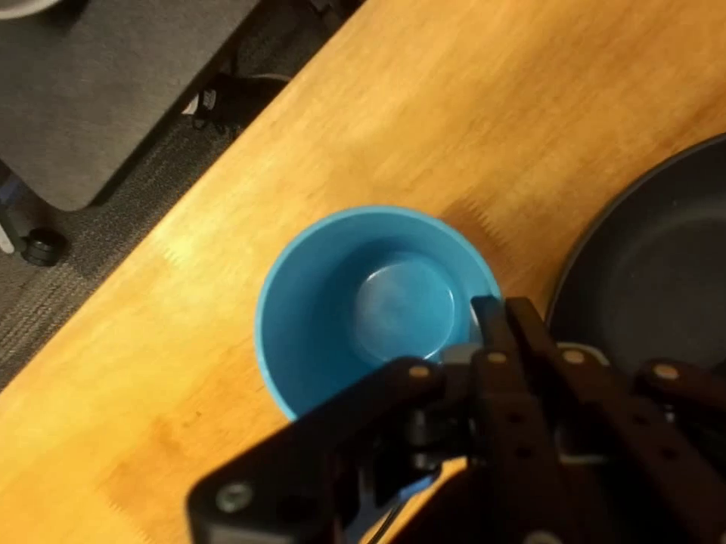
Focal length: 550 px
the spot at [122, 97] range from camera (cm) = 29
the spot at [349, 149] range from camera (cm) = 27
the spot at [533, 434] range from camera (cm) = 9
the spot at [144, 480] range from camera (cm) = 33
the spot at [23, 394] range from camera (cm) = 33
